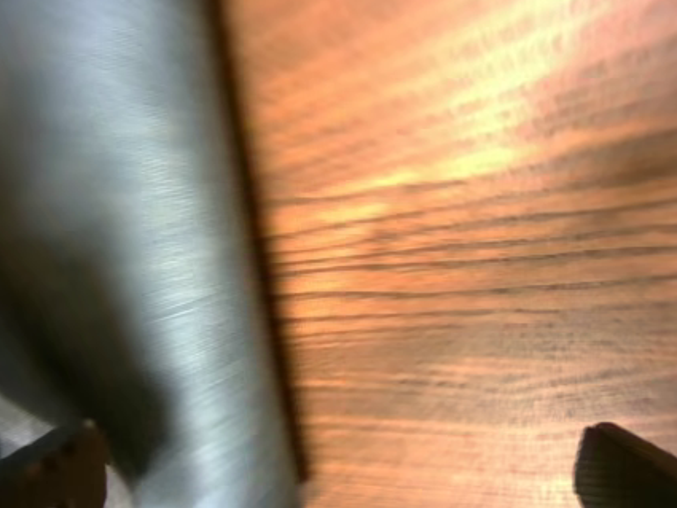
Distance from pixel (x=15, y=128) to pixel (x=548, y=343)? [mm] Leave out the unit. 212
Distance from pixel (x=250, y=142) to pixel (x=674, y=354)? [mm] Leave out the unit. 153
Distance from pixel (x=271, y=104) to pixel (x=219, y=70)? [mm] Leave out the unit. 24
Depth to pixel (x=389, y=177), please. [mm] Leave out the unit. 170
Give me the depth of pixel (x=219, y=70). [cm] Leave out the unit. 18.5
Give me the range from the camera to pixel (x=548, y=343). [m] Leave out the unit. 0.162
